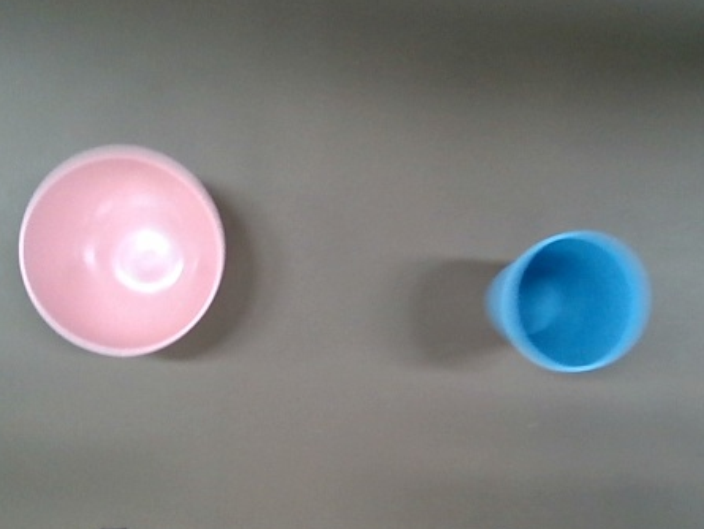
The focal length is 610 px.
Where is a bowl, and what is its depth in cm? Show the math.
Location: (122, 246)
Edges: (121, 146), (121, 355)
Span in the image = 355 − 146 = 209 px
True span ≈ 14.0 cm
Depth = focal length × true span ÷ span in the image = 610 × 14.0 ÷ 209 = 40.9 cm
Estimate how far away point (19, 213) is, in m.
0.455
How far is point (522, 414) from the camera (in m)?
0.473
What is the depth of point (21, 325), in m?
0.459
